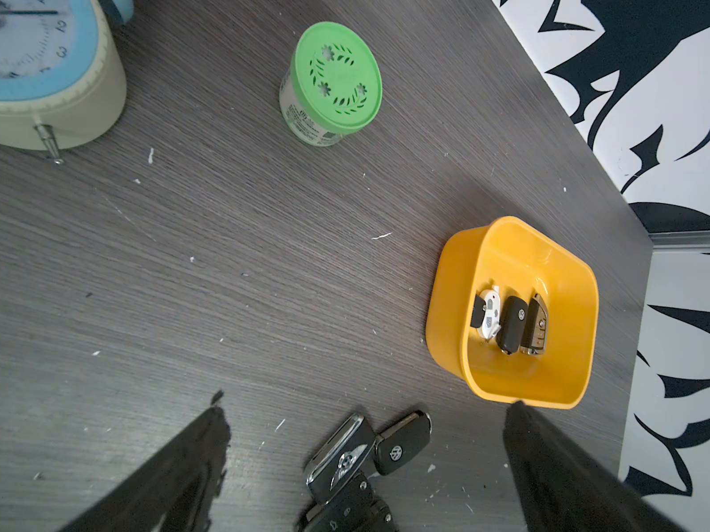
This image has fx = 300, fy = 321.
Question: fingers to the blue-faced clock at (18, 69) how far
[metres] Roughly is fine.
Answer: about 0.19 metres

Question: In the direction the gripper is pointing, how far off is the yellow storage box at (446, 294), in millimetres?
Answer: about 180 millimetres

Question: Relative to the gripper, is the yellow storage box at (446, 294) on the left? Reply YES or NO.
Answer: NO

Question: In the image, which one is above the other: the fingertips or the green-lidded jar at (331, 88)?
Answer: the green-lidded jar at (331, 88)

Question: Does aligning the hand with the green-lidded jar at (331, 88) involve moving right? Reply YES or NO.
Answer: NO

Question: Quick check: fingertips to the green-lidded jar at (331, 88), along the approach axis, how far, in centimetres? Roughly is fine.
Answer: about 17 centimetres

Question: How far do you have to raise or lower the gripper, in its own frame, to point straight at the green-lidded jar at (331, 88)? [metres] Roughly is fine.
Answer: up by 0.09 metres

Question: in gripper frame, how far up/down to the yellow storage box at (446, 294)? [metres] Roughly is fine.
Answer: down by 0.07 metres

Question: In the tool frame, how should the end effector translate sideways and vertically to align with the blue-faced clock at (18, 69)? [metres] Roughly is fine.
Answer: left by 0.15 metres, then up by 0.10 metres

